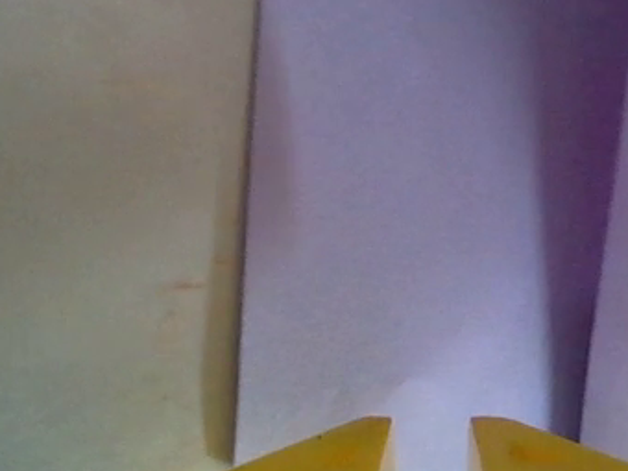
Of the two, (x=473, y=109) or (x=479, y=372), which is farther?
(x=479, y=372)

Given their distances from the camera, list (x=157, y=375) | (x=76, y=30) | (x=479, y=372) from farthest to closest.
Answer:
(x=479, y=372), (x=157, y=375), (x=76, y=30)

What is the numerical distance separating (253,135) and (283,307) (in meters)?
0.022

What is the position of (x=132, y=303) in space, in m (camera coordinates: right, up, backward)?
(-0.017, -0.006, -0.074)

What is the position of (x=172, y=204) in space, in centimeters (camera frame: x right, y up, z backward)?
(-1.3, 0.3, -7.2)

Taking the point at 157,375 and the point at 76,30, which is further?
the point at 157,375

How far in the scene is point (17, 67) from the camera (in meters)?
0.059

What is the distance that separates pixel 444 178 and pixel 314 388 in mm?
32

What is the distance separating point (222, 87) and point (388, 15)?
21 millimetres

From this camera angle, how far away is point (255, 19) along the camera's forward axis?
0.226 ft

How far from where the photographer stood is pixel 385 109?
0.083m

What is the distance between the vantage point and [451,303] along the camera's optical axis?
10.7 cm

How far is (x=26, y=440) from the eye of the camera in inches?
2.91

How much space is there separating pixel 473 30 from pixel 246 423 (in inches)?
2.18

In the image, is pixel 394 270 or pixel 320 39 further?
pixel 394 270

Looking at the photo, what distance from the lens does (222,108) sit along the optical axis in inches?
2.79

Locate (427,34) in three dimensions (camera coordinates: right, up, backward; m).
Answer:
(0.013, 0.023, -0.082)

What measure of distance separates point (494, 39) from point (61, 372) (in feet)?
0.203

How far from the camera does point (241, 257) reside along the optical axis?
0.262 feet

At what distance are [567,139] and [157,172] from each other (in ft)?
0.218

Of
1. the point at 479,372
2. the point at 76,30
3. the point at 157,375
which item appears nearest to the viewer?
the point at 76,30

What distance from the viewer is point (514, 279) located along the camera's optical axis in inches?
4.54

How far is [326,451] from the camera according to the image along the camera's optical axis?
3.26 inches
